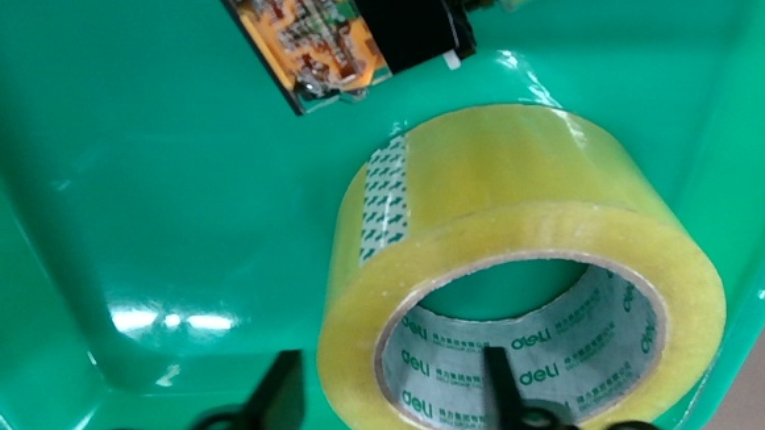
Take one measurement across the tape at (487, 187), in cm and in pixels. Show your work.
Physical size ≈ 9.1 cm
Opposite edges: (323, 326), (685, 232)
Size in the image = √((685 − 323)² + (326 − 232)²) = 374 px
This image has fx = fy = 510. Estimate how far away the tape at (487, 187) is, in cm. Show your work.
Depth = focal length × physical size ÷ size in the image = 510 × 9.1 ÷ 374 = 12.4 cm
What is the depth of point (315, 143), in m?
0.151
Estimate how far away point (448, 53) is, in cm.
11.1
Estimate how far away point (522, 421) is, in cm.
11.4
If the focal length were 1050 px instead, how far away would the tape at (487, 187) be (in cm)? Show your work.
Depth = focal length × physical size ÷ size in the image = 1050 × 9.1 ÷ 374 = 25.5 cm
